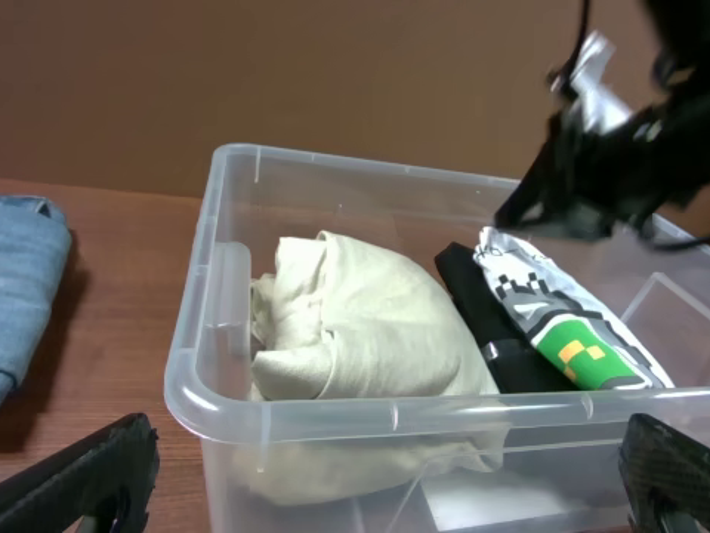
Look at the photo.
What's the distance to point x=160, y=148 from the camera position? A rough figure will do.
Answer:
About 556 millimetres.
Measured from the camera, is point x=169, y=247 farther than point x=135, y=436? Return a boolean.
Answer:
True
is point x=667, y=499 nearer to camera compared to point x=419, y=150
Return a boolean.
Answer:
True
Which is nearer in depth, point x=685, y=473 or point x=335, y=181?
Answer:
Point x=685, y=473.
Measure point x=160, y=148 to point x=135, y=436, straight line. A rough figure will do.
Answer:
About 524 millimetres.
If you measured straight from point x=667, y=499 to point x=419, y=150 with a ruler, what would you get? A rough figure will do.
Answer:
About 552 millimetres.
If you measured straight from point x=685, y=473 to point x=169, y=247 with a ruler, what would you get? A rough figure will do.
Answer:
About 480 millimetres.
